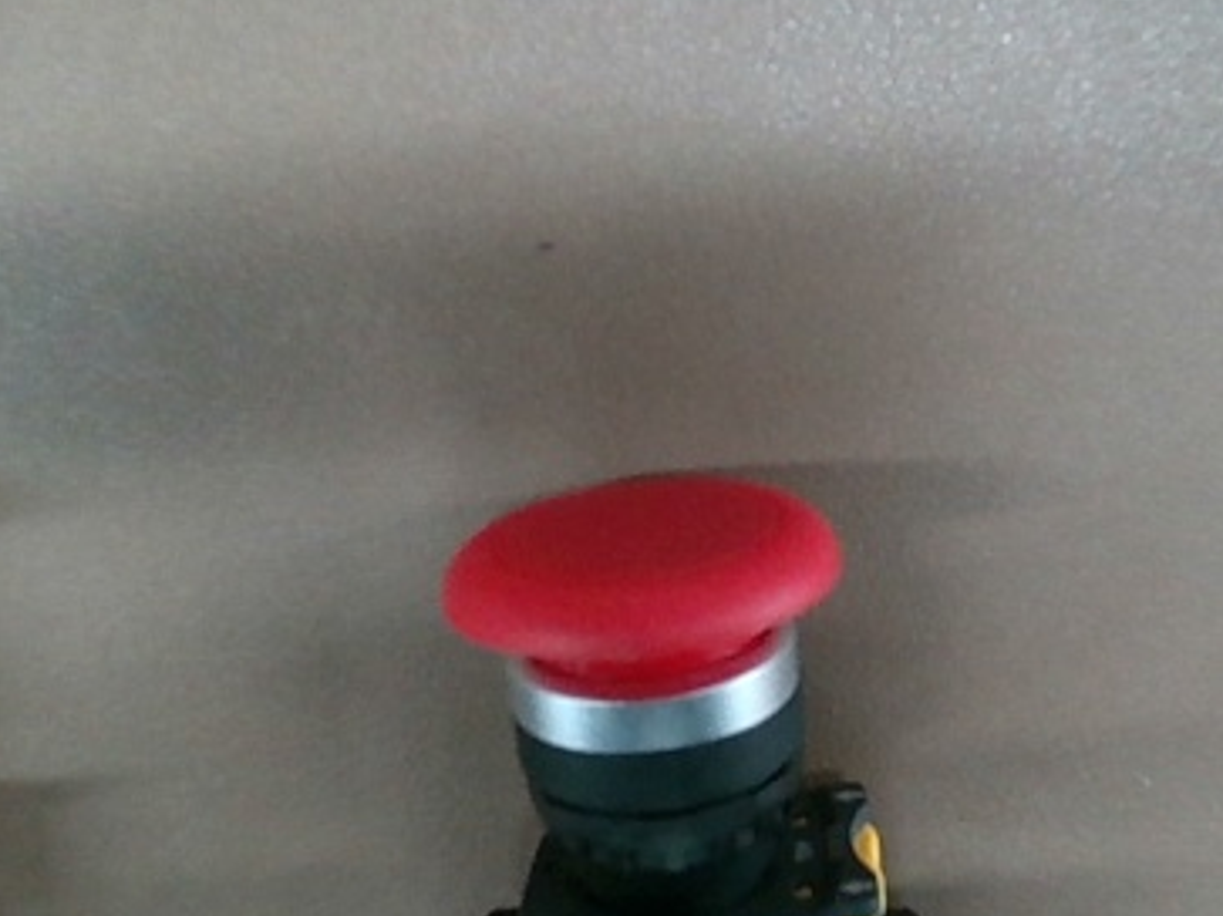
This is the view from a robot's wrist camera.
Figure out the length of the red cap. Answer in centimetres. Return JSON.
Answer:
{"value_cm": 3.9}
